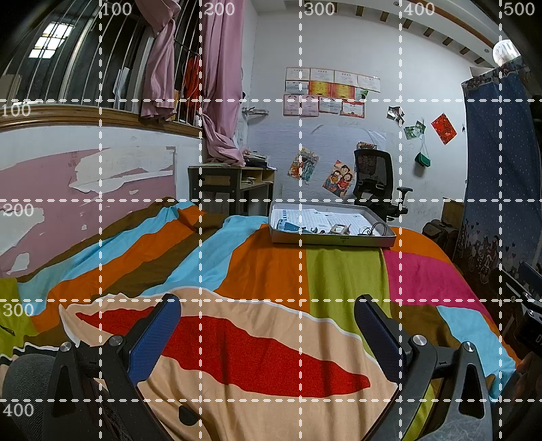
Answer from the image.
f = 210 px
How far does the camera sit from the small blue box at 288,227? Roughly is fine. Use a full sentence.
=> The photo places the small blue box at 288,227 at a depth of 54 cm.
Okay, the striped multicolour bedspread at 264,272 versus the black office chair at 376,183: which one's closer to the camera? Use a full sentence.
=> Looking at the striped multicolour bedspread at 264,272 and the black office chair at 376,183, the camera sits closer to the striped multicolour bedspread.
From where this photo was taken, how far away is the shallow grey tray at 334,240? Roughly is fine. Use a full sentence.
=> The shallow grey tray at 334,240 sits 50 cm from the camera.
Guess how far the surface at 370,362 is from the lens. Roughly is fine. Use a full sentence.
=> Measured from the camera, the surface at 370,362 is 25 cm away.
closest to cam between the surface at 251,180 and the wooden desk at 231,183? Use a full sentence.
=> Looking at the surface at 251,180 and the wooden desk at 231,183, what sits nearer the lens is the wooden desk at 231,183.
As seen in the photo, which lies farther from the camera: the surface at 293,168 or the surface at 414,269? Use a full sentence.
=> Comparing the surface at 414,269 and the surface at 293,168, the more distant object is the surface at 293,168.
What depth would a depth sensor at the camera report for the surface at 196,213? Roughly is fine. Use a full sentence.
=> Along the camera's viewing axis, the surface at 196,213 is 105 cm out.
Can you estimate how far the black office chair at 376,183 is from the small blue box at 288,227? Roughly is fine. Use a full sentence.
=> The small blue box at 288,227 and the black office chair at 376,183 sit about 152 cm from each other.
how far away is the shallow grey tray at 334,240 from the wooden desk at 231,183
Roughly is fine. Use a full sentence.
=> The estimated distance from the shallow grey tray at 334,240 to the wooden desk at 231,183 is 97 cm.
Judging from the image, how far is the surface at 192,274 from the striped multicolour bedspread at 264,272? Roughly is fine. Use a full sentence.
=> As the crow flies, the surface at 192,274 to the striped multicolour bedspread at 264,272 is 20 cm.
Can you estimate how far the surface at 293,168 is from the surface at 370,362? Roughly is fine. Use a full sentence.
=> The Euclidean distance from the surface at 370,362 to the surface at 293,168 measures 229 cm.
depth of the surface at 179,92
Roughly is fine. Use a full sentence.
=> The depth at the surface at 179,92 is 107 cm.
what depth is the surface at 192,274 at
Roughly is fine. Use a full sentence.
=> The camera is separated from the surface at 192,274 by 51 cm.
